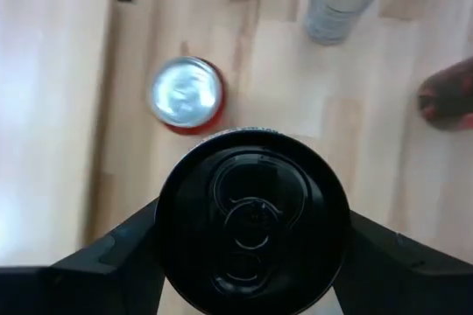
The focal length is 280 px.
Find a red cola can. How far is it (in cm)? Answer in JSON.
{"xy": [457, 91], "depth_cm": 23.9}
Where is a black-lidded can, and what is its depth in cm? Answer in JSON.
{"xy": [253, 211], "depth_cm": 8.2}
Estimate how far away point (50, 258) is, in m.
0.324
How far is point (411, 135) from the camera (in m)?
0.307
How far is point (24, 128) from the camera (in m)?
0.327
